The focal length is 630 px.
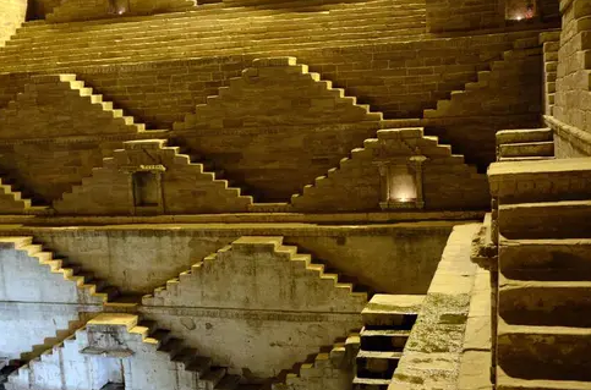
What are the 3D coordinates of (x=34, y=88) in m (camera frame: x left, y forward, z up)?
(5.47, 13.11, 2.23)

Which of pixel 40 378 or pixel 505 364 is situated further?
pixel 40 378

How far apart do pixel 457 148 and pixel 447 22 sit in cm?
270

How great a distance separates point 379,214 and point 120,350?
17.2ft

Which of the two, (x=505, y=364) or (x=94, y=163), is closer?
(x=505, y=364)

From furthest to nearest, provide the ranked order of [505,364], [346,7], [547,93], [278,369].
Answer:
[346,7] → [278,369] → [547,93] → [505,364]

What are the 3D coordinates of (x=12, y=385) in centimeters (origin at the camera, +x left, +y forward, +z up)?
(552, 1218, -373)

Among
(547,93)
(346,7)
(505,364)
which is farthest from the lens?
(346,7)

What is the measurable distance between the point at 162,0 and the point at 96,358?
943 centimetres

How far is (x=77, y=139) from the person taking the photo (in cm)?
1320

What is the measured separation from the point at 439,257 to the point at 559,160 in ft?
19.6

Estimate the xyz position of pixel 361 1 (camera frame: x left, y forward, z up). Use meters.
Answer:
(-1.52, 14.68, 4.46)

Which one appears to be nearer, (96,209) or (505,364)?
(505,364)

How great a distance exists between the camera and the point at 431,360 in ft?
17.9

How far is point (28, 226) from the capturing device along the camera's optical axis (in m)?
12.8

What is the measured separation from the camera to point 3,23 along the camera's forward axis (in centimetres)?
1638

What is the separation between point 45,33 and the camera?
1639 centimetres

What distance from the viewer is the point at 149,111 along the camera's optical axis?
13491 millimetres

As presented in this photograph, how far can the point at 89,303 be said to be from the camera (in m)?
11.9

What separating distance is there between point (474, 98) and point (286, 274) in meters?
4.67

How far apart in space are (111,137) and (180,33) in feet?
11.2

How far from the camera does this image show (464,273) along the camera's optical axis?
7511mm

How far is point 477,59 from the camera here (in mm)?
12019
